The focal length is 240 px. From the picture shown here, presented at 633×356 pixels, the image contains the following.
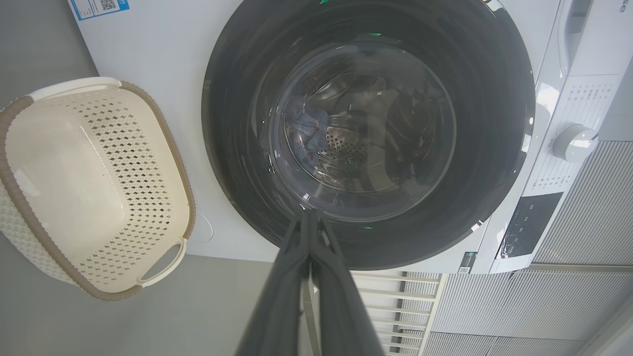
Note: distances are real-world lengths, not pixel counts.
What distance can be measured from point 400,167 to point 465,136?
0.346 feet

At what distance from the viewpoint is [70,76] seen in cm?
37.6

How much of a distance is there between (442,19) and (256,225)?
402mm

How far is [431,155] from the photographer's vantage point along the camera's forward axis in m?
0.378

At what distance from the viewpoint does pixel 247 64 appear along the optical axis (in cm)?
32.4

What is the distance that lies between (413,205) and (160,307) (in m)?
0.589

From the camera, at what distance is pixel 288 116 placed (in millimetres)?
406

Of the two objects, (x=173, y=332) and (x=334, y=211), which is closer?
(x=334, y=211)

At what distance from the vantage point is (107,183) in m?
0.445

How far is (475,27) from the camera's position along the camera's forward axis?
0.259 meters

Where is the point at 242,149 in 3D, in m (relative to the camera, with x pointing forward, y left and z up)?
(0.378, 0.116, 0.036)

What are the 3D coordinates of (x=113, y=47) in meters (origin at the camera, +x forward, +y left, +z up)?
(0.375, 0.328, 0.203)

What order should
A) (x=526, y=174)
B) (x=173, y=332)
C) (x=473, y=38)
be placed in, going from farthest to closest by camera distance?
(x=173, y=332)
(x=526, y=174)
(x=473, y=38)

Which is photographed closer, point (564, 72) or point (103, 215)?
point (564, 72)

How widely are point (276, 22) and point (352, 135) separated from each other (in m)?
0.202

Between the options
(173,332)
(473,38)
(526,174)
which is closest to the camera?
(473,38)

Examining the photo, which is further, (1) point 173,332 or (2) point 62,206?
(1) point 173,332

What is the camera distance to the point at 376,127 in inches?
15.63

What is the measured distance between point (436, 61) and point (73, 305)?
0.654 meters

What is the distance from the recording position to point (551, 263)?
0.644 m

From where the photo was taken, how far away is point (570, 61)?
0.285 meters

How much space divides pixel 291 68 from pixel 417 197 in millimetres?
281

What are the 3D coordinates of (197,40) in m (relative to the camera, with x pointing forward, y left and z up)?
(0.348, 0.174, 0.194)
